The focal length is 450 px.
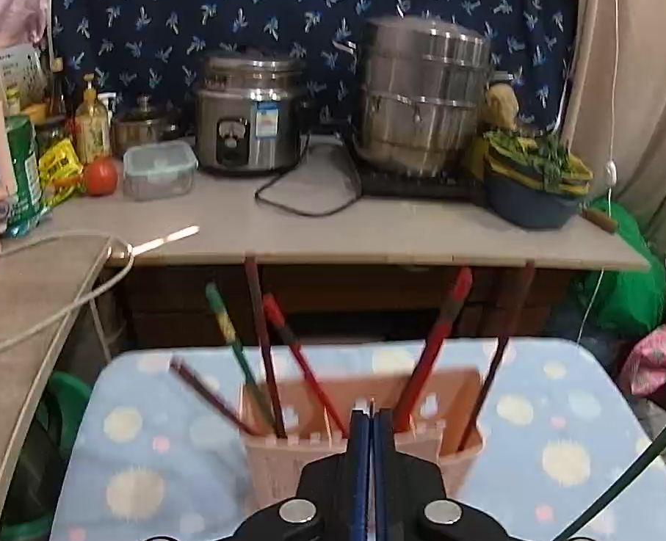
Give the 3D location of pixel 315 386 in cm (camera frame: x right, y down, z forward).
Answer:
(-1.4, 8.5, 32.6)

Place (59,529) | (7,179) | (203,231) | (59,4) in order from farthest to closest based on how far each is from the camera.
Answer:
(59,4)
(203,231)
(7,179)
(59,529)

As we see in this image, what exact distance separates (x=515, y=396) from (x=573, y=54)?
1040 millimetres

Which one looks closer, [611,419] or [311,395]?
[311,395]

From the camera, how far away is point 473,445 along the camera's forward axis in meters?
0.336

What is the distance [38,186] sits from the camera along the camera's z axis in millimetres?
718

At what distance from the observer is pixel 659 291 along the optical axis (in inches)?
38.24

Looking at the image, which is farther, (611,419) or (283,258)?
(283,258)

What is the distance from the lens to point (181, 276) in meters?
0.834

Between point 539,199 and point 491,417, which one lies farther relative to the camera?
point 539,199

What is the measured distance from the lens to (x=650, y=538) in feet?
1.049

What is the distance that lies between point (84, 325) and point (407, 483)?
2.476ft

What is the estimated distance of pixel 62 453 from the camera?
24.62 inches

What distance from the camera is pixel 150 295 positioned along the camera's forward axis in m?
0.845

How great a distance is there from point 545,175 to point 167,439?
29.73 inches

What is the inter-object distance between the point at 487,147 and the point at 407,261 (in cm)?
39.6

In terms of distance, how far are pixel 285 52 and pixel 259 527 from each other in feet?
3.876

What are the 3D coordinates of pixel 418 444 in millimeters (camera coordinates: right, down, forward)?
(58, 119, 289)

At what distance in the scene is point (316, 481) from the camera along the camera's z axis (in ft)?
0.287

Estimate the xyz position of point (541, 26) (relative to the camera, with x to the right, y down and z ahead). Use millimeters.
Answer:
(554, -690, 1019)

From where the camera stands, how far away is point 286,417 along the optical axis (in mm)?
346

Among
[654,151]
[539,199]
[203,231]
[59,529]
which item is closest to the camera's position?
[59,529]

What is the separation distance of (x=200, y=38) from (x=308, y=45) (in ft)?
0.933
